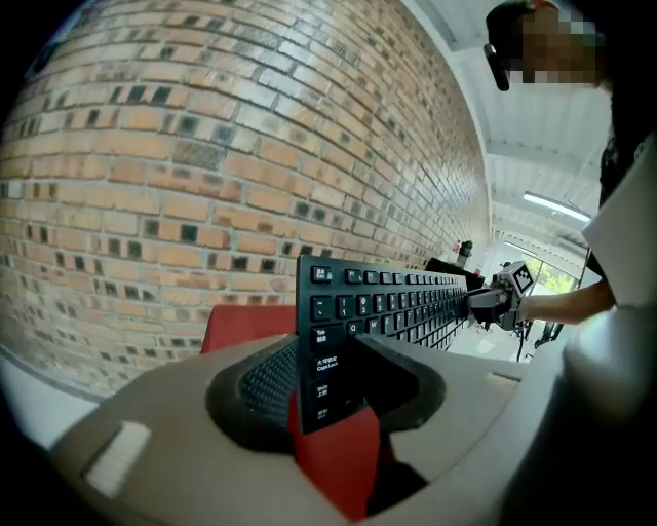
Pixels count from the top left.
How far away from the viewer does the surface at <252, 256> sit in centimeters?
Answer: About 40.5 centimetres from the camera.
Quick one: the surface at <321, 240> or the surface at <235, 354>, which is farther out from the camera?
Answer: The surface at <321, 240> is the more distant one.
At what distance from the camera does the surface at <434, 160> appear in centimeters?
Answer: Roughly 68.5 centimetres.
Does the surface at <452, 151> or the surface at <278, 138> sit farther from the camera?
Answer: the surface at <452, 151>
